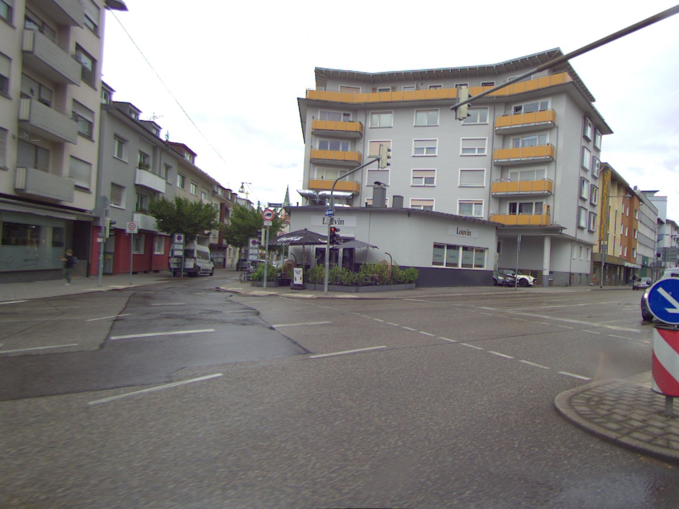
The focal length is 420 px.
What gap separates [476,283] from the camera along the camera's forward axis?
27.1 metres

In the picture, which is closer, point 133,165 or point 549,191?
point 133,165

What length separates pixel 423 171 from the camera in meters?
39.6

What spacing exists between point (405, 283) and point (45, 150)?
64.0ft

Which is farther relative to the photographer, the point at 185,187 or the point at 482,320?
the point at 185,187

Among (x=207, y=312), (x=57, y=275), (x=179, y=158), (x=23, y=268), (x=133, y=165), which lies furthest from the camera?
(x=179, y=158)

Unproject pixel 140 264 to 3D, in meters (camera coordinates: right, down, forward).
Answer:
(-15.29, 0.77, 33.29)

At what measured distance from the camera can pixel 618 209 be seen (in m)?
52.4

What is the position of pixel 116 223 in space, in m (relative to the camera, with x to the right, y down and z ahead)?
(-14.55, -1.95, 28.49)

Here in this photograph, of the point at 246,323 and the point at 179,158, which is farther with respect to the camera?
the point at 179,158

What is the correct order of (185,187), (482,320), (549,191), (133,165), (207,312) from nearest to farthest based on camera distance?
1. (482,320)
2. (207,312)
3. (133,165)
4. (549,191)
5. (185,187)

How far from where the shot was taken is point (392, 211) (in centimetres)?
2359

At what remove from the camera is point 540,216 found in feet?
110

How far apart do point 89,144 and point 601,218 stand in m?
46.7

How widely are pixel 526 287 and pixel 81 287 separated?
1019 inches

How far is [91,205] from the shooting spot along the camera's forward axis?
82.9ft

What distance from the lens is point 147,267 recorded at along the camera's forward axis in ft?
113

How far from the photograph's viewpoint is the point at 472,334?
8.75 meters

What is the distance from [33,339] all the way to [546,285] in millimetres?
34441

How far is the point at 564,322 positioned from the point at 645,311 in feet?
25.7

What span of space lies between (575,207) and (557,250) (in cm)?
426

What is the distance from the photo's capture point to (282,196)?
2620cm

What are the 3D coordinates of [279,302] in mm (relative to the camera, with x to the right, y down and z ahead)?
(-2102, 1627, 14893)
